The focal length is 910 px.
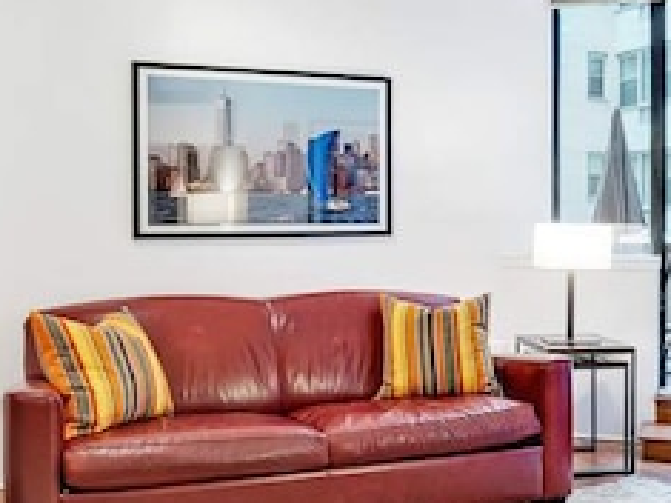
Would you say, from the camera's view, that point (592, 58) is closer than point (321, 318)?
No

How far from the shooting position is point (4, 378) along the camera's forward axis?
439cm

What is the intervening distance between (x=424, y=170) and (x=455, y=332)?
4.19 feet

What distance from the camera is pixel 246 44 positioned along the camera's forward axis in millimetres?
4814

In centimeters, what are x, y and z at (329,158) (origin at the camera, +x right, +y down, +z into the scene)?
(-3, -50, 497)

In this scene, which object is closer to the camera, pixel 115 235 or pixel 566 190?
pixel 115 235

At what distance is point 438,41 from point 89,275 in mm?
2344

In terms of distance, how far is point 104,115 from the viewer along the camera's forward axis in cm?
454

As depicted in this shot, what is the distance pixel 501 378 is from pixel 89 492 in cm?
193

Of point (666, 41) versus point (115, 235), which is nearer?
point (115, 235)

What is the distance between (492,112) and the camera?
535cm

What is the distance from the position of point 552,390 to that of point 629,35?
8.37 ft

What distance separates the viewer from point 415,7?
5.19 metres

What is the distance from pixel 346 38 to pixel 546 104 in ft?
4.26

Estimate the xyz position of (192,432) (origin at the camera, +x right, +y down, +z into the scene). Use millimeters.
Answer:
(-538, 690, 3475)

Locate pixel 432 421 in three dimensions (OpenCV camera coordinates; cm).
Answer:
(41, 71, 380)

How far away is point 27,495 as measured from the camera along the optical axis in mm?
3241

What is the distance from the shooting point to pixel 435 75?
17.2 ft

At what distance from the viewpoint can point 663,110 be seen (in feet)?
17.6

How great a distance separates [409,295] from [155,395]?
153 cm

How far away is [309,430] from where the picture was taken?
12.0ft
